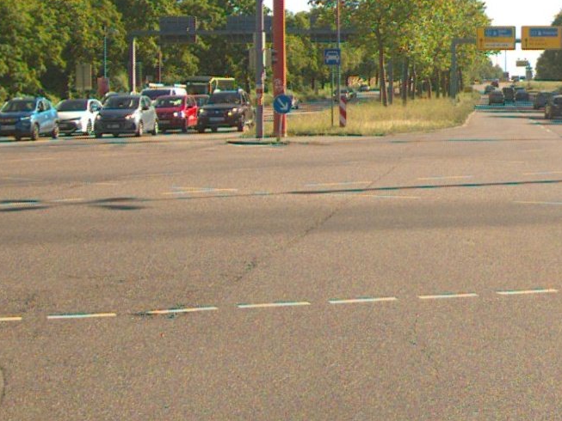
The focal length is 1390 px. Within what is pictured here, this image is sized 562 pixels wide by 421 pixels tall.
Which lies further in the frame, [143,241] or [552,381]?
[143,241]

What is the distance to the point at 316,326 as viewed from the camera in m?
9.90

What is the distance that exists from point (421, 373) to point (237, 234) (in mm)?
7685

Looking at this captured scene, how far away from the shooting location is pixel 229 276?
1211 centimetres

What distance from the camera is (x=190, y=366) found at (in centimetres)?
840

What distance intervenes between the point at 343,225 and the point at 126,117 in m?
35.9

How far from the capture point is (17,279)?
1230cm

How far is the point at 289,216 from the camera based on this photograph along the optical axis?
58.8 ft

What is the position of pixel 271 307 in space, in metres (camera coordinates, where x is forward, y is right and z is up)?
(10.56, -0.06, -0.68)

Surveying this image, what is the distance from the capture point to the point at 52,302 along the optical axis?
11067mm

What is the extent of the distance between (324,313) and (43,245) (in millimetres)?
5316

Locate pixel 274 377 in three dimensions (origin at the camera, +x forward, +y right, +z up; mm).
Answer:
(8005, -29, -894)

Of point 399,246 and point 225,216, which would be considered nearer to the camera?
point 399,246

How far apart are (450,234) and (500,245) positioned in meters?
1.22

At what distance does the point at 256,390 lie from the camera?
7.76 metres

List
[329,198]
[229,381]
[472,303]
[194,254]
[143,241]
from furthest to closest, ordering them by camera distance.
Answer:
[329,198] > [143,241] > [194,254] > [472,303] > [229,381]

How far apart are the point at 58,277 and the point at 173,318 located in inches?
98.4

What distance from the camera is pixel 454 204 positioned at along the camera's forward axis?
19.4 metres

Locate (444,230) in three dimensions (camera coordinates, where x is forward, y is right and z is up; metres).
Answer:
(15.84, 1.85, -0.23)

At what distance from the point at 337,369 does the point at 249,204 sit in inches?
460

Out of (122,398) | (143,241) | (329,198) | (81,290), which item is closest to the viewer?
(122,398)

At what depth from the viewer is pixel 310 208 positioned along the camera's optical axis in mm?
19082

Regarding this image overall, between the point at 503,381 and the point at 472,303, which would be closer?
the point at 503,381
